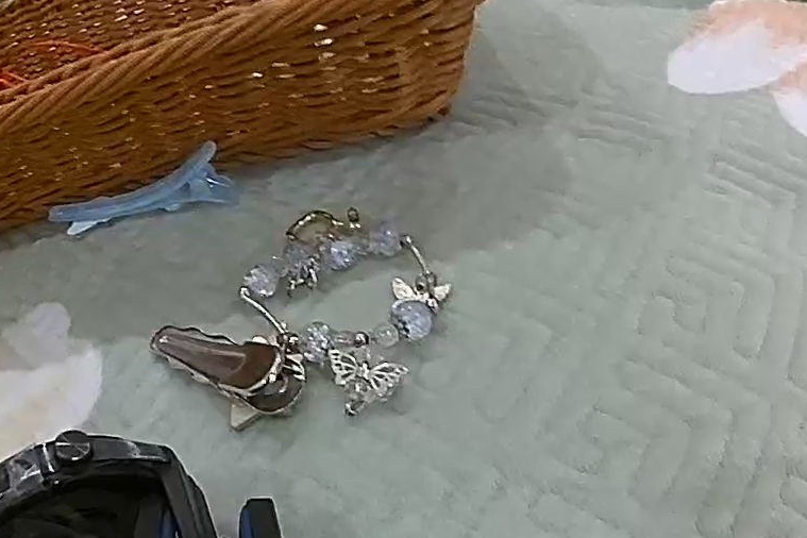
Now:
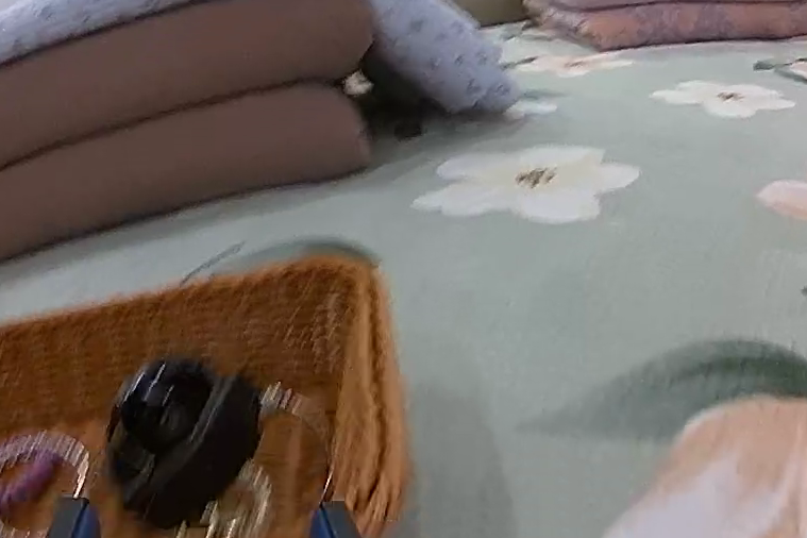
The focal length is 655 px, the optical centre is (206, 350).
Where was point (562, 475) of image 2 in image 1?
[617, 23]
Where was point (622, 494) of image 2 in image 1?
[674, 34]
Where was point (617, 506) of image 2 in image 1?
[673, 39]
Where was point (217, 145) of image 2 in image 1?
out of view
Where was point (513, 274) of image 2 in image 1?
out of view
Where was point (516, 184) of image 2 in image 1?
out of view
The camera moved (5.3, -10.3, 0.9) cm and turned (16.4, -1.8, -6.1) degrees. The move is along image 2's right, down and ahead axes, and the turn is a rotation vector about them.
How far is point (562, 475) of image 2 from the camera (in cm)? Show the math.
Match in image 1: (617, 23)
Lens distortion: too large to triangulate
Depth by eye ≈ 22.3 cm
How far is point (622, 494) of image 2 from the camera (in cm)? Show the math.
Match in image 1: (674, 34)
Lens distortion: too large to triangulate
Depth by eye ≈ 20.3 cm
